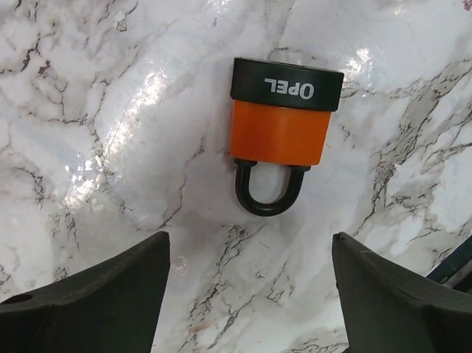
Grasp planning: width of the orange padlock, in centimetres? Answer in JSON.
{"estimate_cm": 4.2}
